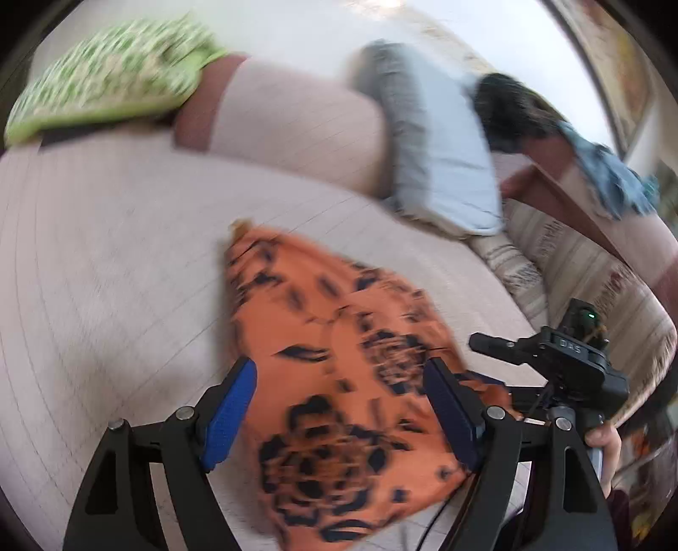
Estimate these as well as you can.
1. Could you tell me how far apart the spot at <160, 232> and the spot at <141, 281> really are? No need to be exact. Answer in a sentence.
It comes to 8 centimeters.
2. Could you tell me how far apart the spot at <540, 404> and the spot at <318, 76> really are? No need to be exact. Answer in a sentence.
It comes to 90 centimeters.
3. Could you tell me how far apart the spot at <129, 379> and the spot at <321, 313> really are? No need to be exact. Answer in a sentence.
It comes to 17 centimeters.
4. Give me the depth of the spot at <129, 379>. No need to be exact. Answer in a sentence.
It's 14 centimeters away.
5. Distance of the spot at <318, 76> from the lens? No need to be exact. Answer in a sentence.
The camera is 59 centimeters from the spot at <318, 76>.
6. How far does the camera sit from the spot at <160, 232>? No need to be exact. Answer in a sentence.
The camera is 24 centimeters from the spot at <160, 232>.
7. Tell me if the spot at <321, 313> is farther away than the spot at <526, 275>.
No
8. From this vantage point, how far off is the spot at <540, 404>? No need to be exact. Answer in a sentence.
The camera is 19 centimeters from the spot at <540, 404>.
